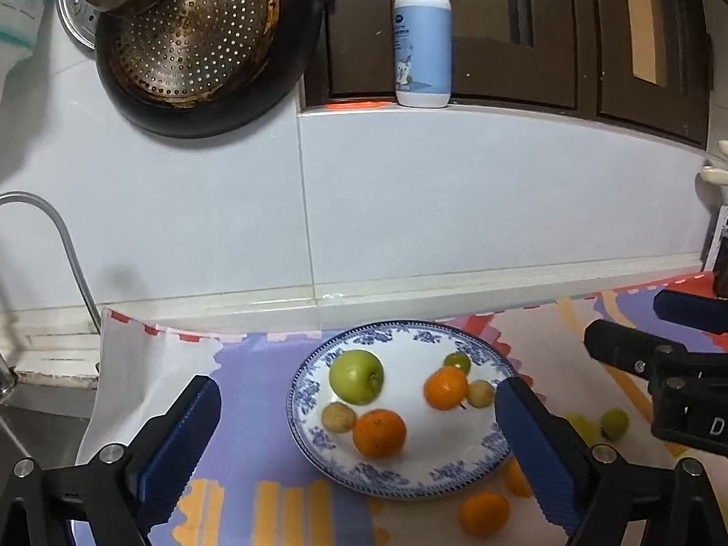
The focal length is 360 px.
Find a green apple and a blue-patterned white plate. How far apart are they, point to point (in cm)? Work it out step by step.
Green apple: pixel (356, 375), depth ≈ 29.9 cm
Blue-patterned white plate: pixel (420, 479), depth ≈ 23.4 cm
Gap across the image ≈ 8.2 cm
Depth gap = 29.9 - 23.4 = 6.5 cm
Straight-line distance = √(gap across the image² + depth gap²) = √(8.2² + 6.5²) = 10.5 cm
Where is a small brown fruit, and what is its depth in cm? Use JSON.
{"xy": [337, 416], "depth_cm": 27.9}
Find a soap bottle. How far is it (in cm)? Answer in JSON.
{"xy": [422, 42], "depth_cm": 29.3}
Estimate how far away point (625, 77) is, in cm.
36.3
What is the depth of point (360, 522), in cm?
21.4
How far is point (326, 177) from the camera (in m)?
0.345
